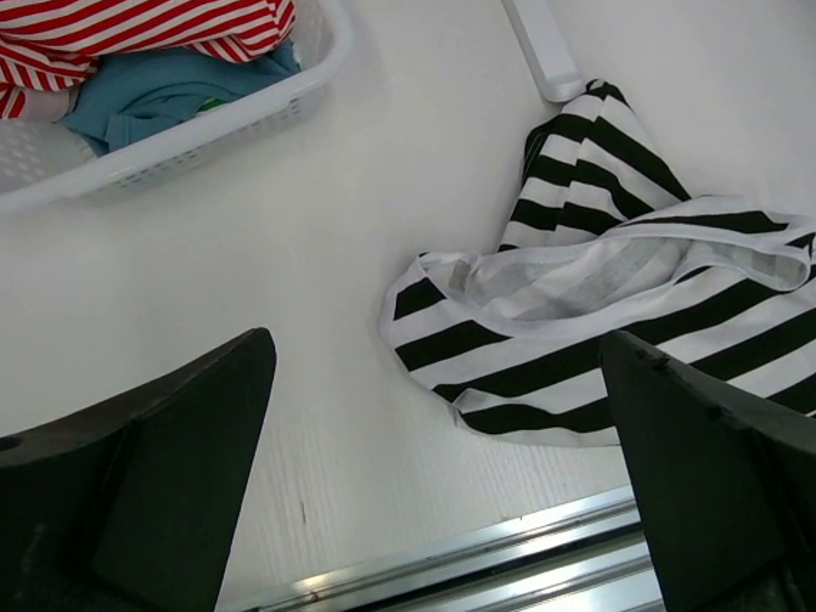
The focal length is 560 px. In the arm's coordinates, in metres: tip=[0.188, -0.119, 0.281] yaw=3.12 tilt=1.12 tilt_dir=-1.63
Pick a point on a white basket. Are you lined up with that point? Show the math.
White basket: at (40, 164)
Spot straight below the gripper: (414, 393)
Error right in the image ≈ -0.273 m
Error up in the image ≈ 0.153 m
Image right, in the arm's axes = (cos(yaw), sin(yaw)) = (cos(3.12), sin(3.12)) = (-1.000, 0.022)
Image up, in the arm's axes = (-sin(yaw), cos(yaw)) = (-0.022, -1.000)
Move = error right * image right + error up * image up = -0.273 * (-1.000, 0.022) + 0.153 * (-0.022, -1.000) = (0.270, -0.159) m
Target = tip + move = (0.188, -0.119) + (0.270, -0.159) = (0.458, -0.278) m
Distance to move = sqrt(0.270^2 + (-0.159)^2) = 0.313 m
Lined up (within 0.02 m)? 0.313 >= 0.02, so no
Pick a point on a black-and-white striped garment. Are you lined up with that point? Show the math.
Black-and-white striped garment: at (720, 281)
Spot straight below the gripper: (414, 393)
Error right in the image ≈ 0.216 m
Error up in the image ≈ 0.080 m
Image right, in the arm's axes = (cos(yaw), sin(yaw)) = (cos(3.12), sin(3.12)) = (-1.000, 0.022)
Image up, in the arm's axes = (-sin(yaw), cos(yaw)) = (-0.022, -1.000)
Move = error right * image right + error up * image up = 0.216 * (-1.000, 0.022) + 0.080 * (-0.022, -1.000) = (-0.218, -0.075) m
Target = tip + move = (0.188, -0.119) + (-0.218, -0.075) = (-0.030, -0.194) m
Distance to move = sqrt((-0.218)^2 + (-0.075)^2) = 0.231 m
Lined up (within 0.02 m)? 0.231 >= 0.02, so no
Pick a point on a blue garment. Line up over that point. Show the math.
Blue garment: at (146, 92)
Spot straight below the gripper: (414, 393)
Error right in the image ≈ -0.194 m
Error up in the image ≈ 0.198 m
Image right, in the arm's axes = (cos(yaw), sin(yaw)) = (cos(3.12), sin(3.12)) = (-1.000, 0.022)
Image up, in the arm's axes = (-sin(yaw), cos(yaw)) = (-0.022, -1.000)
Move = error right * image right + error up * image up = -0.194 * (-1.000, 0.022) + 0.198 * (-0.022, -1.000) = (0.190, -0.202) m
Target = tip + move = (0.188, -0.119) + (0.190, -0.202) = (0.378, -0.321) m
Distance to move = sqrt(0.190^2 + (-0.202)^2) = 0.277 m
Already lined up (within 0.02 m)? 0.277 >= 0.02, so no
